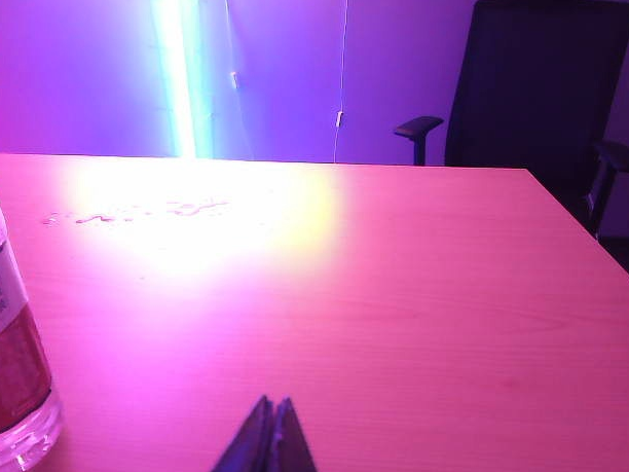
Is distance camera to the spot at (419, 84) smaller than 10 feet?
yes
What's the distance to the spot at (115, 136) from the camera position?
6.1 feet
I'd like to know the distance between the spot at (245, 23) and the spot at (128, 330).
5.1 feet
